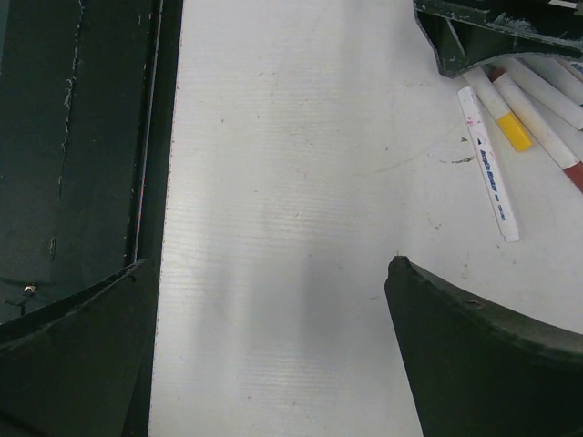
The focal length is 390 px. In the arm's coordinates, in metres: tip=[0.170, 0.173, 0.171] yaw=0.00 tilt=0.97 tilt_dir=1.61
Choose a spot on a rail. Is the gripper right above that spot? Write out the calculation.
Rail: at (78, 137)
Spot straight below the gripper: (287, 262)
Gap right in the picture ≈ -0.174 m
Gap up in the picture ≈ 0.105 m
Picture right, in the arm's axes = (cos(yaw), sin(yaw)) = (cos(0.00), sin(0.00)) = (1.000, 0.000)
Picture up, in the arm's axes = (-sin(yaw), cos(yaw)) = (0.000, 1.000)
Move = gap right · picture right + gap up · picture up = -0.174 · (1.000, 0.000) + 0.105 · (0.000, 1.000) = (-0.174, 0.105) m
Goal = tip + move = (0.170, 0.173) + (-0.174, 0.105) = (-0.004, 0.278) m
Length of the move = √((-0.174)² + 0.105²) = 0.203 m
Lined up (within 0.02 m)? 0.203 ≥ 0.02, so no
